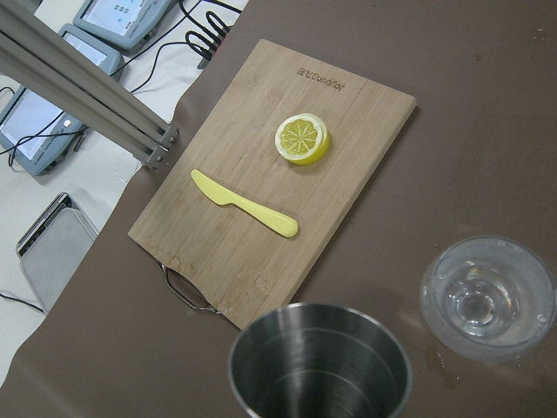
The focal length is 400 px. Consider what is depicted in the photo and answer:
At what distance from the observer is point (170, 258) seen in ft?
1.686

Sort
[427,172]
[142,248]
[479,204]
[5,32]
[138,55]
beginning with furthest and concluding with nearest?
[138,55] > [142,248] > [427,172] > [479,204] > [5,32]

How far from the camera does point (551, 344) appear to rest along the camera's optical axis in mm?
365

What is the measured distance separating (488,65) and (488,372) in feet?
1.079

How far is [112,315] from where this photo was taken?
53.8cm

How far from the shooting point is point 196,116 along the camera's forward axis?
0.582m

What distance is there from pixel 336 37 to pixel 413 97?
0.495 feet

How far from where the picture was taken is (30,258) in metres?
0.719

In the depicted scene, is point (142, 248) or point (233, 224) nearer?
point (233, 224)

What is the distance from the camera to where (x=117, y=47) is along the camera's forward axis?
824mm

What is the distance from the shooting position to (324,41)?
21.54 inches

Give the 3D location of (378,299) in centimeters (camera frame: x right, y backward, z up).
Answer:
(10.5, -42.8, -9.3)

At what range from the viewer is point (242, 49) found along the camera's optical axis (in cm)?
59.2

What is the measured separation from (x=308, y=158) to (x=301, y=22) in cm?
22.8

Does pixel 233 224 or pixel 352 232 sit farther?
pixel 233 224

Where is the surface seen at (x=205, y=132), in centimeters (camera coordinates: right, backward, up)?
(-10.0, -55.2, 10.7)

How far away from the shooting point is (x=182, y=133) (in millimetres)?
579

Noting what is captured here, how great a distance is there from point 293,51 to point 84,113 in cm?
27.4

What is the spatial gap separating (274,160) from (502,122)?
25.8 cm

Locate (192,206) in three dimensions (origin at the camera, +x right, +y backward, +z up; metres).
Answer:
(-0.112, -0.524, 0.006)

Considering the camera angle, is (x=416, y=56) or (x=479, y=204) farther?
(x=416, y=56)

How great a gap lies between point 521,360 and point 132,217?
0.492m

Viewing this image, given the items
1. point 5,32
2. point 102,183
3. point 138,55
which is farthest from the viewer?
point 138,55
